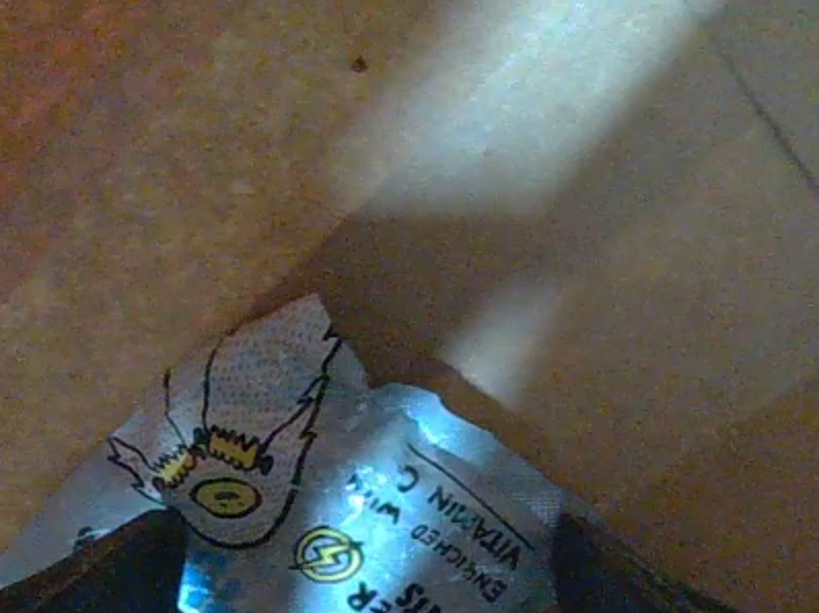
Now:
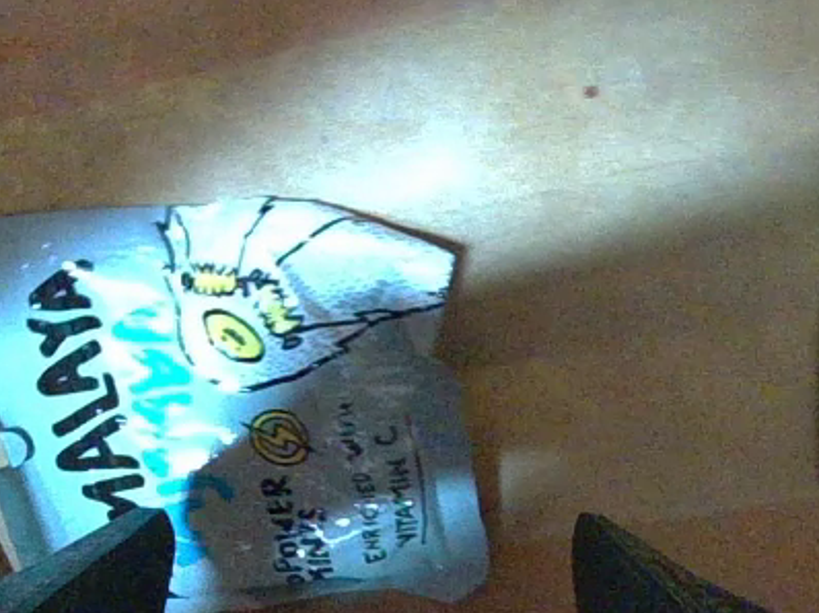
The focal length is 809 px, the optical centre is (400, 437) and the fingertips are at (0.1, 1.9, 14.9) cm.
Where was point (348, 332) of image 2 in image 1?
[304, 420]
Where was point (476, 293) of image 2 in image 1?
[362, 303]
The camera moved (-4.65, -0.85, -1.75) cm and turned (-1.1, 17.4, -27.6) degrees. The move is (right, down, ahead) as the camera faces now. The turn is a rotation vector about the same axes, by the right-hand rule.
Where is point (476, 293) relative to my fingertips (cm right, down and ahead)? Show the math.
In image 1: (362, 303)
Lens distortion: small
With the camera's turn undone = (362, 303) rotated by (1.1, -17.4, 27.6) degrees = (190, 218)
Shift in x = 190 - 476 = -286 px
Pixels from centre = 190 - 400 = -210 px
Depth = (focal length * move right - pixels from centre * move ahead) / shift = (809 * (-4.65) - (-210) * (-1.75)) / (-286) = (-3761.85 - 367.5) / (-286) = -4129.35 / (-286) = 14.4 cm
Right of the camera = (x - centre x) * depth / focal length = (476 - 400) * 14.4 / 809 = 1.4 cm
Down from the camera = (y - centre y) * depth / focal length = (293 - 437) * 14.4 / 809 = -2.6 cm
Offset = (right, down, depth) - fingertips = (1.4, -2.6, 14.4) - (0.1, 1.9, 14.9) = (1.3, -4.5, -0.5) cm
Is that point where the fingertips would close? no
